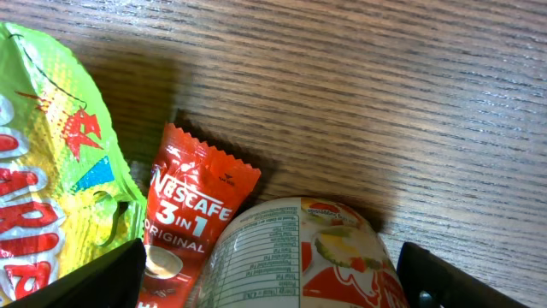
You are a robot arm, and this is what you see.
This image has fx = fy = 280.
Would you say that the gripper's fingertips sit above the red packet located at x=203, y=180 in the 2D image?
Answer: No.
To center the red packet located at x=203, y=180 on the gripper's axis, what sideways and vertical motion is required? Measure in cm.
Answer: It's 2.2 cm to the left and 2.5 cm up in the gripper's frame.
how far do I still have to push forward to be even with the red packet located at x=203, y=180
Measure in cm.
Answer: Approximately 0.6 cm.
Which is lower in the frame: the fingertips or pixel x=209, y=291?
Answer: In the frame, pixel x=209, y=291 appears lower than the fingertips.
